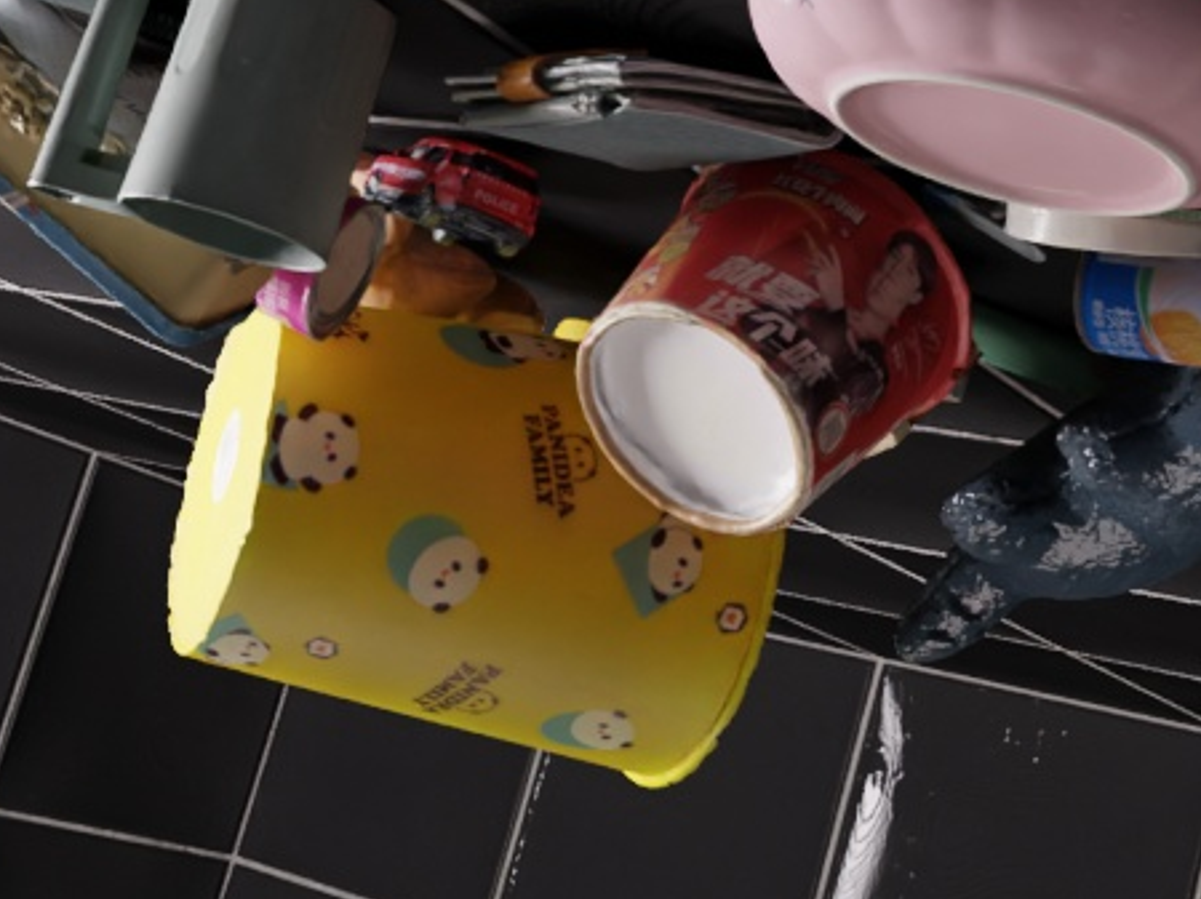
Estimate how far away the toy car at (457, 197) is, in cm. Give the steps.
Opposite edges: (358, 169), (536, 231)
Physical size ~ 8.7 cm
Apparent size = sqrt((536 - 358)**2 + (231 - 169)**2) = 188 px
Focal length ~ 2450 px
Distance from the camera = focal length * physical size / apparent size = 2450 * 8.7 / 188 = 113.4 cm
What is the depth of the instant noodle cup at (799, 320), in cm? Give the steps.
Opposite edges: (608, 461), (926, 210)
Physical size ~ 16.1 cm
Apparent size = sqrt((926 - 608)**2 + (461 - 210)**2) = 405 px
Distance from the camera = focal length * physical size / apparent size = 2450 * 16.1 / 405 = 97.4 cm
